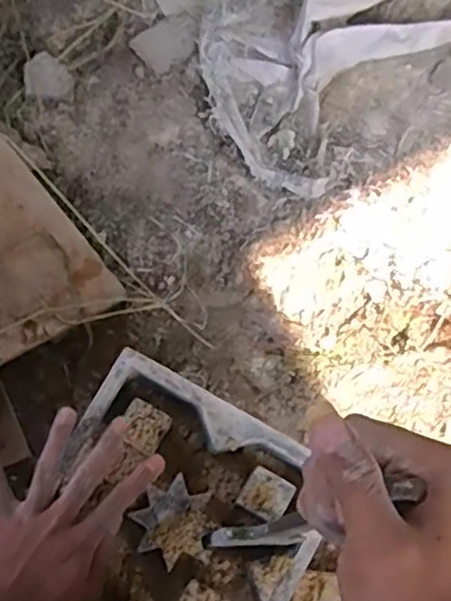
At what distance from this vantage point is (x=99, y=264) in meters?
0.742

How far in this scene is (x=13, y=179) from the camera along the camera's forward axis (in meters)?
0.741

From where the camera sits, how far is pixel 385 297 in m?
0.775

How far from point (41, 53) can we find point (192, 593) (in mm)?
633

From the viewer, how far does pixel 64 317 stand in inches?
26.37

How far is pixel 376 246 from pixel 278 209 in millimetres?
118

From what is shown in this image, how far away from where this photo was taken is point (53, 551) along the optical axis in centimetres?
48.3

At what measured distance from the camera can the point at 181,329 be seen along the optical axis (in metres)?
0.730

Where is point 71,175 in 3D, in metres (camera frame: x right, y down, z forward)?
(-0.181, -0.142, 0.779)

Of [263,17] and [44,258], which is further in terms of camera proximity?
[263,17]

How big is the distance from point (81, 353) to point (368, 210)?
367 millimetres

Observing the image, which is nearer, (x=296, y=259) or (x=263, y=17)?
(x=296, y=259)

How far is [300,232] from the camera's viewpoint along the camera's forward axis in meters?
0.792

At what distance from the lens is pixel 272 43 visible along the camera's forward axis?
0.854 meters

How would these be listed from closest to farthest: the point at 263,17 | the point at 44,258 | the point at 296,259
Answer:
the point at 44,258
the point at 296,259
the point at 263,17

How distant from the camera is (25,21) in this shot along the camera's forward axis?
823 mm

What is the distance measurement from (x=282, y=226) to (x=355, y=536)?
55.1 cm

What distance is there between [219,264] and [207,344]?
96mm

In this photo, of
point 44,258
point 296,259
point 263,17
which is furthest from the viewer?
point 263,17

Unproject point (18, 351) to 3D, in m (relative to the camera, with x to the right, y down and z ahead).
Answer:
(-0.202, 0.050, 0.628)

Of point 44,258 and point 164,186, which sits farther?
point 164,186

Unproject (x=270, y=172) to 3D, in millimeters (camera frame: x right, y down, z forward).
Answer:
(48, -143, 800)

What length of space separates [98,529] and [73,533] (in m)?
0.021
